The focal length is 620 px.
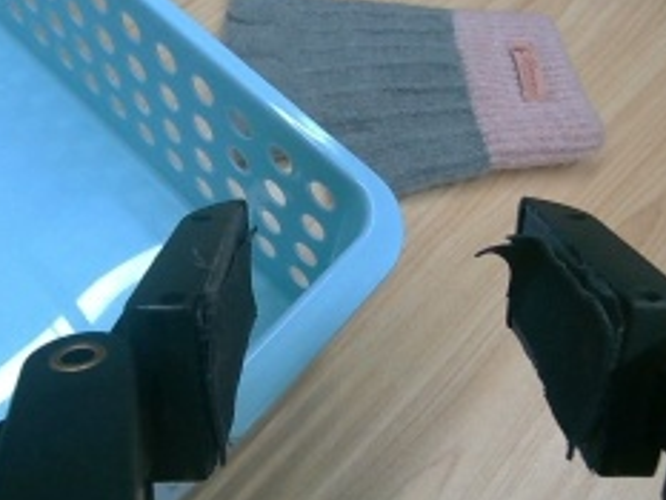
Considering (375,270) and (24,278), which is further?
(24,278)

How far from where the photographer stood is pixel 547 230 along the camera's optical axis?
0.314 ft

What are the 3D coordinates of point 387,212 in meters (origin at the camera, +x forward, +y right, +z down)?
(0.144, 0.013, -0.009)

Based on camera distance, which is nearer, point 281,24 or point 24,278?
point 24,278

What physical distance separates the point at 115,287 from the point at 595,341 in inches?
6.78

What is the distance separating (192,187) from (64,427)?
0.162 meters

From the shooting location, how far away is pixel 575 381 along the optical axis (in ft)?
0.279

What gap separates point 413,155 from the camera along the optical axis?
0.246 meters

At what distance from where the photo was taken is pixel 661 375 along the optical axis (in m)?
0.077

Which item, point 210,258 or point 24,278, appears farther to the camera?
point 24,278

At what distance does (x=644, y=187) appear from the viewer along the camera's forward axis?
26.6 centimetres

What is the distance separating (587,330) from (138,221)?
17.9 cm

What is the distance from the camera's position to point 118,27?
183 mm

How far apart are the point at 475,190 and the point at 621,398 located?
0.597 feet

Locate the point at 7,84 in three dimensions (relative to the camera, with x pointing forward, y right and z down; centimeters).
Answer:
(24.5, -12.7, -6.5)

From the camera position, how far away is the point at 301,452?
0.197m

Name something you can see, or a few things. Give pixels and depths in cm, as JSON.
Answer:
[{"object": "basket", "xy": [301, 190], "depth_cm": 16.6}]

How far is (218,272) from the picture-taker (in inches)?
3.40
